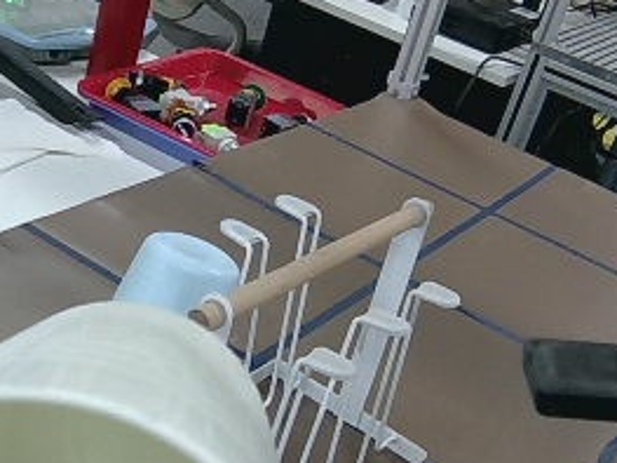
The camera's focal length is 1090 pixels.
[INFO] the point at (273, 123) range from camera (cm): 138.9
[INFO] the point at (278, 172) or the point at (50, 240) in front: point at (50, 240)
[INFO] nearer the camera, the point at (392, 205) or the point at (615, 109): point at (392, 205)
[INFO] greater camera distance (the point at (8, 184), the point at (341, 327)): point at (8, 184)
[INFO] the point at (615, 109) to the point at (392, 205) dist (cm): 88.1
